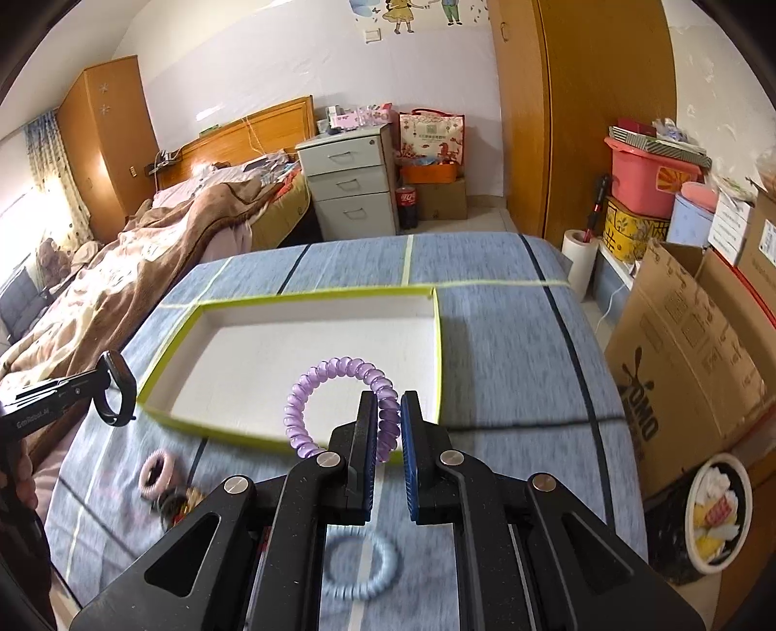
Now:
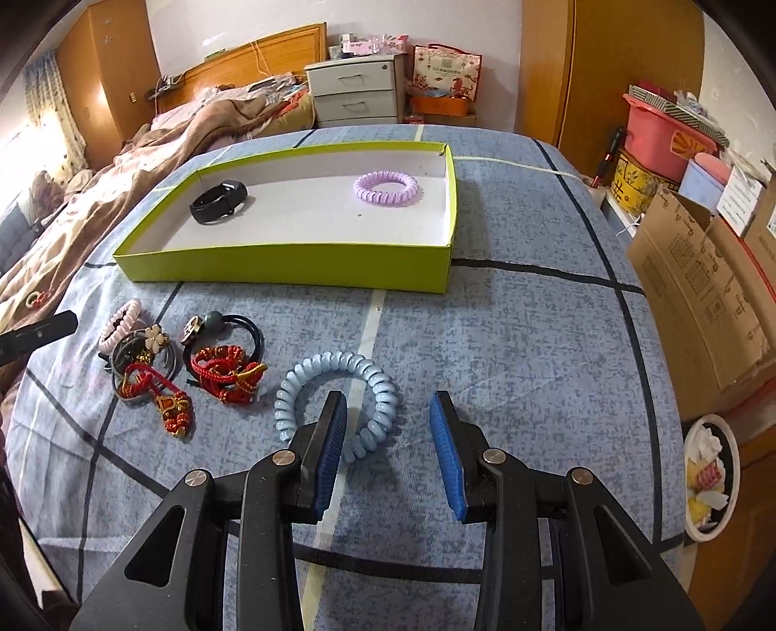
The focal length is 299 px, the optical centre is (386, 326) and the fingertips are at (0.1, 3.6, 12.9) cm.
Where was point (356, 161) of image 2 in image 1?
[351, 307]
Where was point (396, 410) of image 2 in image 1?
[397, 564]
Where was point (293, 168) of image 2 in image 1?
[291, 313]
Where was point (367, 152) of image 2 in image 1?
[360, 299]
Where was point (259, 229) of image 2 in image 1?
[268, 389]
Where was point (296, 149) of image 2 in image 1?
[291, 291]
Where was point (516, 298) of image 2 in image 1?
[495, 461]
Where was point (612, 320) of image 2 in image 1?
[585, 462]
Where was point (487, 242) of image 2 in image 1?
[473, 400]
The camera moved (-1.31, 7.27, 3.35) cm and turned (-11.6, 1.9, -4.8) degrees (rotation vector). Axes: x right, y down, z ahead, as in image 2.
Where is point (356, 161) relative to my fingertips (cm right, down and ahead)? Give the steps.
Same point in image 1: (351, 307)
Lens distortion: too large to triangulate
Depth: about 24.3 cm
Right of the camera: about -2.7 cm
Down from the camera: about -15.0 cm
Offset = (right, down, depth) - fingertips = (-2.7, -15.0, 24.3) - (0.1, 3.6, 12.9) = (-2.8, -18.6, 11.4) cm
Would the fingertips close on that exact spot? no
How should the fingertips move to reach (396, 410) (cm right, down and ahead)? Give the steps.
Same point in image 1: (397, 564)
Lens distortion: too large to triangulate
Depth: about 12.5 cm
Right of the camera = (x - centre x) * depth / focal length = (396 - 386) * 12.5 / 299 = 0.4 cm
Down from the camera = (y - centre y) * depth / focal length = (410 - 326) * 12.5 / 299 = 3.5 cm
Offset = (right, down, depth) - fingertips = (0.4, 3.5, 12.5) - (0.1, 3.6, 12.9) = (0.3, -0.1, -0.4) cm
Would the fingertips close on that exact spot? yes
